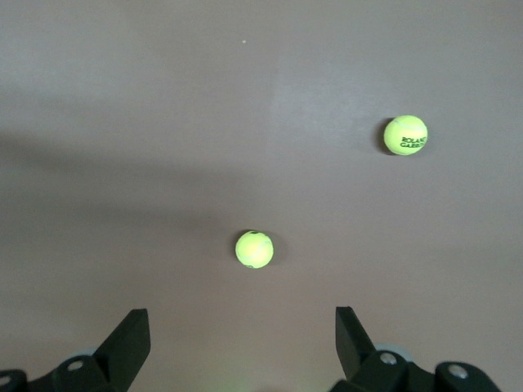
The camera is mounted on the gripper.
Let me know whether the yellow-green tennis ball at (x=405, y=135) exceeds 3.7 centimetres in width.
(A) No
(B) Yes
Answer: B
